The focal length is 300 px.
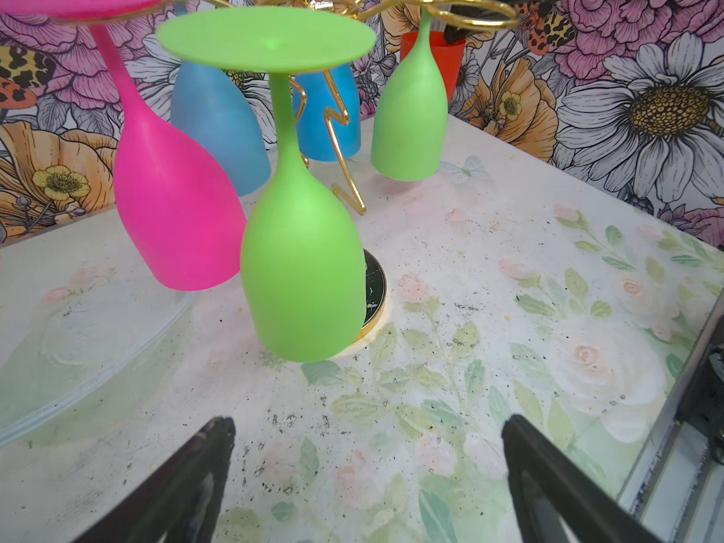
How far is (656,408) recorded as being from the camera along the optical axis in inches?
13.02

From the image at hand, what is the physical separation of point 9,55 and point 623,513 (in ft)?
2.198

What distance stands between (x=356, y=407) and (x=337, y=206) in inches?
9.22

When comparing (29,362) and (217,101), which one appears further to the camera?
(29,362)

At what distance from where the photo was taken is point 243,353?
36.3 cm

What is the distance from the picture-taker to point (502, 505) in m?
0.278

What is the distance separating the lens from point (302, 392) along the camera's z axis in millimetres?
336

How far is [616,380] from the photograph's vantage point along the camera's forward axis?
34.9 cm

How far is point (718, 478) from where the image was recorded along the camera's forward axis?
0.959ft

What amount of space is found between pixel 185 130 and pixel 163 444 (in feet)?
0.910

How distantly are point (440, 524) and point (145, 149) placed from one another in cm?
34.8

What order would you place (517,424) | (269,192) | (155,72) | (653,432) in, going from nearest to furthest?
1. (517,424)
2. (269,192)
3. (653,432)
4. (155,72)

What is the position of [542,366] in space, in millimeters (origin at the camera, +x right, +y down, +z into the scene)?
(213, 104, 358)

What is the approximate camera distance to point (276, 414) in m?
0.322

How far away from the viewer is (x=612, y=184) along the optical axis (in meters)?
0.626

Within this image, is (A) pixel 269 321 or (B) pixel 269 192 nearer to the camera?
(B) pixel 269 192

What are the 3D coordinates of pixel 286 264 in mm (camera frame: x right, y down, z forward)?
(-39, -4, 156)

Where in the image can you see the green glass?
[297,273]
